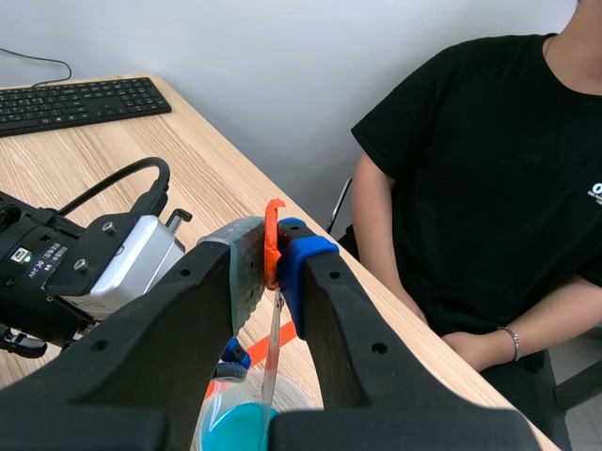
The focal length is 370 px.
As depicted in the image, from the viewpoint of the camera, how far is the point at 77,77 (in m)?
0.80

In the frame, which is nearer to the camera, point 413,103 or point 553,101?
point 553,101

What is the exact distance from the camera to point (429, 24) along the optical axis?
28.18 inches

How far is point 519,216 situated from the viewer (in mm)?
584

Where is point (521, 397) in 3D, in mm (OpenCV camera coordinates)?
(369, 301, 626)

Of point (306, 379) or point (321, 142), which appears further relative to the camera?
point (321, 142)

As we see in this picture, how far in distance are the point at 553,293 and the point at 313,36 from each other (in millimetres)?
670

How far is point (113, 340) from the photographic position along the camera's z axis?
0.06 m

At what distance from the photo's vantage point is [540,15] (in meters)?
0.70

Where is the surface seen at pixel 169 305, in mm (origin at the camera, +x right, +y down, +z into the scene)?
(-28, 17, 74)

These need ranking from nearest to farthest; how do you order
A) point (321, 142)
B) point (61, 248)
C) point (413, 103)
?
1. point (61, 248)
2. point (413, 103)
3. point (321, 142)

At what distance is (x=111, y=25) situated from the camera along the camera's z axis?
73.2 cm

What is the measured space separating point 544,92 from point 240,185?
485 millimetres

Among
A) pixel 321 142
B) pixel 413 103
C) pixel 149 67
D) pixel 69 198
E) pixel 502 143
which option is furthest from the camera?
pixel 321 142

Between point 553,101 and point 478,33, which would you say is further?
point 478,33

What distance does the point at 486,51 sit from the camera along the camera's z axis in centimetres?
58.5

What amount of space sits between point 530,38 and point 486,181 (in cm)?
23.0

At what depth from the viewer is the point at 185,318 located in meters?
0.08

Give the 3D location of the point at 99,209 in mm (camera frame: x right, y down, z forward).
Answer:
(-287, -20, 505)

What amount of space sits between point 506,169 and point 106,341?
24.62 inches

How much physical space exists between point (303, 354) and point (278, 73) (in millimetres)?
604

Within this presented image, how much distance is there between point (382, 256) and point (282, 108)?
0.42m

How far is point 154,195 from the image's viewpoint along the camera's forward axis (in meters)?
0.19
